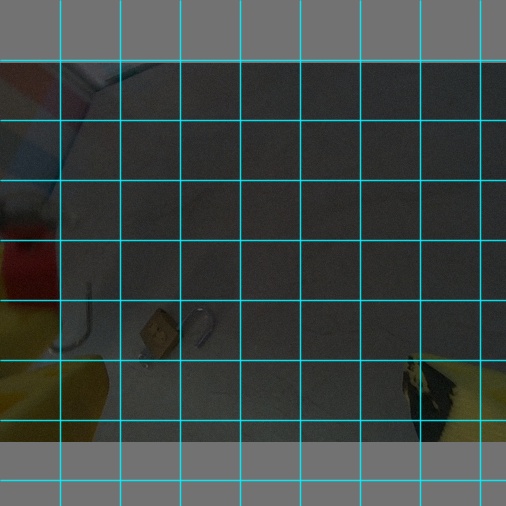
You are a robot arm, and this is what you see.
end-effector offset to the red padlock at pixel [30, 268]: Left: 9.8 centimetres / up: 0.7 centimetres / forward: 5.0 centimetres.
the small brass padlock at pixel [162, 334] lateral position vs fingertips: Left: 10.1 centimetres.
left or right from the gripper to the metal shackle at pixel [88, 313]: Left.
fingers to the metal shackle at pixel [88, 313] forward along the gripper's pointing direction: 30.5 centimetres.
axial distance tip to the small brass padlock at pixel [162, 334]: 20.6 centimetres.
